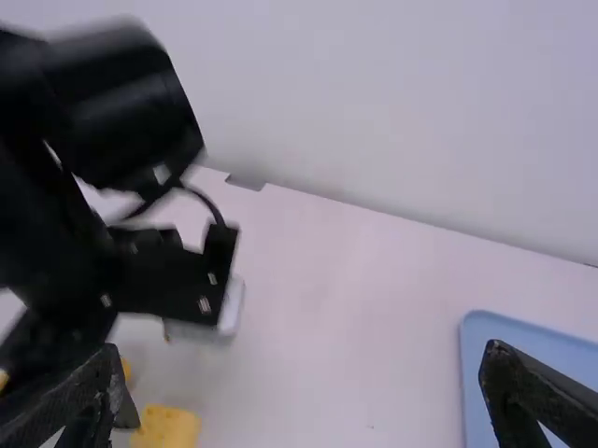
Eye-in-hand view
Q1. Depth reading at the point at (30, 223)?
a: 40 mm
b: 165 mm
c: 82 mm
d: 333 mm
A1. b

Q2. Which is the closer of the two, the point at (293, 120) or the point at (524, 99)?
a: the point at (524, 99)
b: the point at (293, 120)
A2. a

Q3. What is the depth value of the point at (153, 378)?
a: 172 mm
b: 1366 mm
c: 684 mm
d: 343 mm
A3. d

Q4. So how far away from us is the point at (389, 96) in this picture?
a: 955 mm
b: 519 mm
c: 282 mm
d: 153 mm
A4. b

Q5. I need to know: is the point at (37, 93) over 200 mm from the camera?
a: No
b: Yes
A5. a

